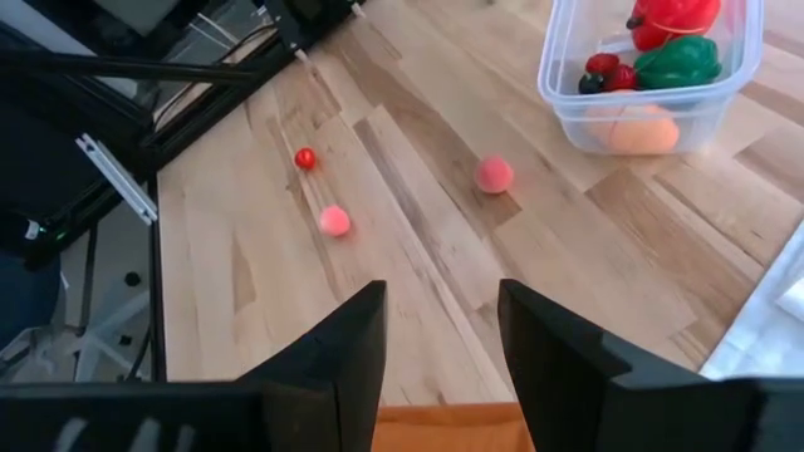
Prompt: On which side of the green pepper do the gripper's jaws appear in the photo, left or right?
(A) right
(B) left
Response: B

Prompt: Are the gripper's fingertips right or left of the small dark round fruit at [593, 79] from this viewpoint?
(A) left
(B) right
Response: A

